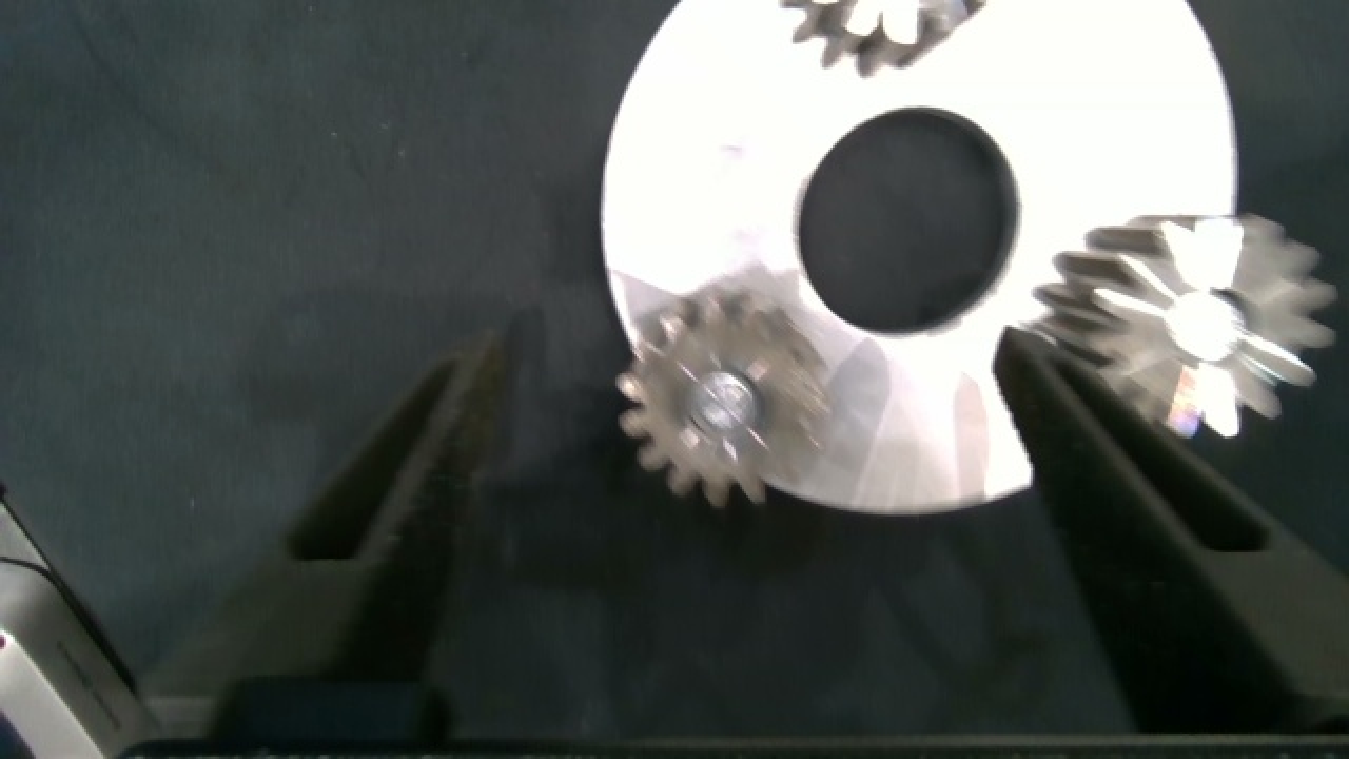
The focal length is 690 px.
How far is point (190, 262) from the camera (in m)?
0.175
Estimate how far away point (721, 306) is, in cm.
15.9
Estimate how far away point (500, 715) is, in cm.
19.9
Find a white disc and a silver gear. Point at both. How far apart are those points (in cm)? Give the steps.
White disc: pixel (1084, 76), depth ~ 15.3 cm
Silver gear: pixel (724, 386), depth ~ 14.7 cm
Offset in the image plane ~ 10.7 cm
Depth offset = 15.3 - 14.7 = 0.6 cm
Total distance = sqrt(offset in the image plane**2 + depth offset**2) = sqrt(10.7**2 + 0.6**2) = 10.7 cm
